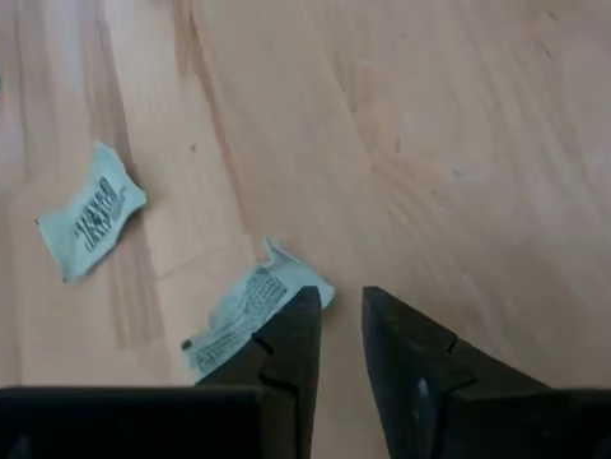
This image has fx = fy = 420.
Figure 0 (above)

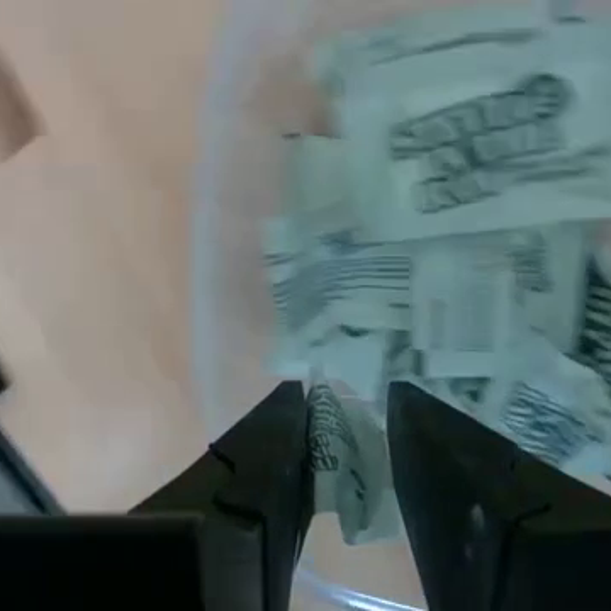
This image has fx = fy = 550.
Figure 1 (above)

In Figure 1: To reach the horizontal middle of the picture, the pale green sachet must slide left.
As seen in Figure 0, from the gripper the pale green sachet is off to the left.
